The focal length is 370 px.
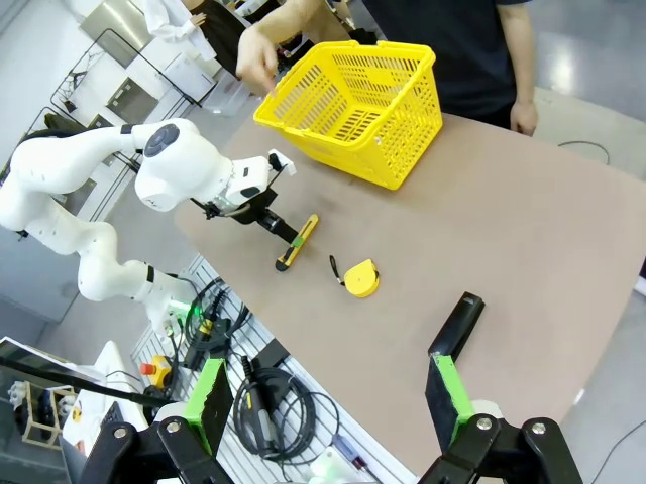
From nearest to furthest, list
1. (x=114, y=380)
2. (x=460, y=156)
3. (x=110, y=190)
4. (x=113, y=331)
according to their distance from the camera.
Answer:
(x=460, y=156), (x=114, y=380), (x=113, y=331), (x=110, y=190)

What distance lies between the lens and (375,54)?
671 mm

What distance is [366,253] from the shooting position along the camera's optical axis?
687 mm

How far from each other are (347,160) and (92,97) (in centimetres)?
396.0

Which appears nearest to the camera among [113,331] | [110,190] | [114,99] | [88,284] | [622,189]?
[622,189]

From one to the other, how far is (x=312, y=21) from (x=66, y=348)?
3.997 metres

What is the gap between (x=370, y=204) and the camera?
734 mm

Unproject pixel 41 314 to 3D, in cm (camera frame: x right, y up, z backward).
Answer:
(-344.4, -77.0, -349.6)

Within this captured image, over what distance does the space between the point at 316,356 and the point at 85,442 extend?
1.047m

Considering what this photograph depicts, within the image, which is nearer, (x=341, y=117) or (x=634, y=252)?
(x=634, y=252)

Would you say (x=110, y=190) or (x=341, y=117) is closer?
(x=341, y=117)

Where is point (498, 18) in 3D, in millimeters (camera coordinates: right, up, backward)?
(391, 522, -638)

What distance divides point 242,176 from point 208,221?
48.8 centimetres

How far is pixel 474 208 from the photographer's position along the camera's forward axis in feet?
1.986

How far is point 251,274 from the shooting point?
2.718 feet

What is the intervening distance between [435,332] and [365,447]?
0.294 metres

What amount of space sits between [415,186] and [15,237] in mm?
4161

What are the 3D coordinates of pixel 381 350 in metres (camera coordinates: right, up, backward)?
(0.094, -0.164, -0.587)

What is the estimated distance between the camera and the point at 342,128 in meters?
0.880

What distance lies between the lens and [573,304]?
44.8 centimetres

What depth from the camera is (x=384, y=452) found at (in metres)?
0.628

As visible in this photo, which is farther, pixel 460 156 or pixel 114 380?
pixel 114 380

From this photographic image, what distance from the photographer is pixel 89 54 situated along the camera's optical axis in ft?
9.739
